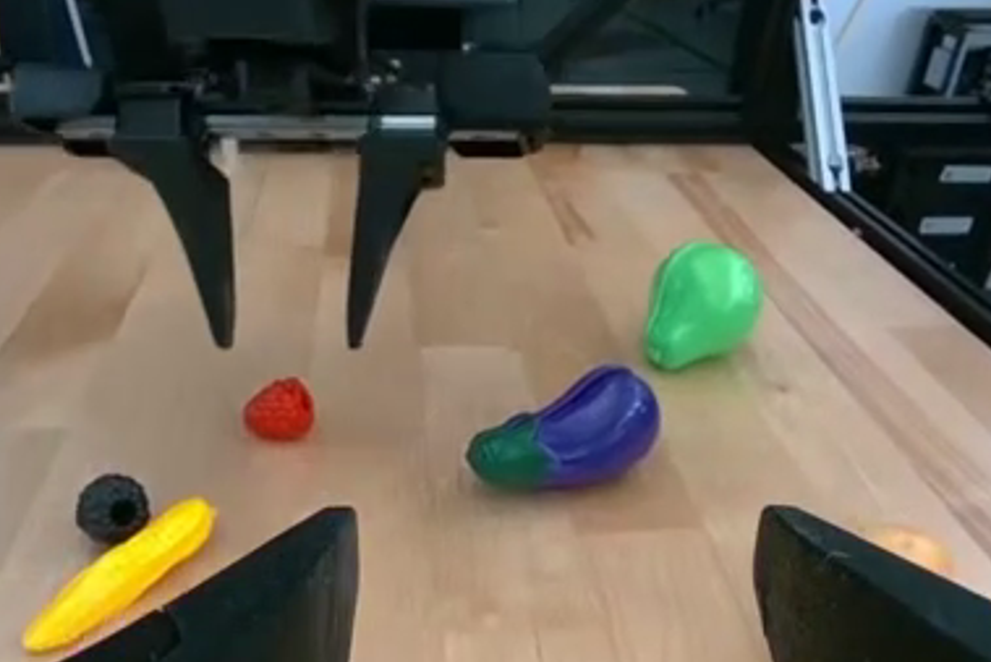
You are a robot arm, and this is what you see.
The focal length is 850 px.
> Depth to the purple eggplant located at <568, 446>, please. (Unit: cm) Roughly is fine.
~29 cm
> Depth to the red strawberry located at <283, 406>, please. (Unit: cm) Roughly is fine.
~32 cm
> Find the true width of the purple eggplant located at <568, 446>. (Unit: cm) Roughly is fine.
~3 cm
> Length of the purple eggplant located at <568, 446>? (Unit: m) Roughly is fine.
~0.07 m
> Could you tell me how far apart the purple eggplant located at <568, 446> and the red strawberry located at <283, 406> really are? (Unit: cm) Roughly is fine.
~11 cm
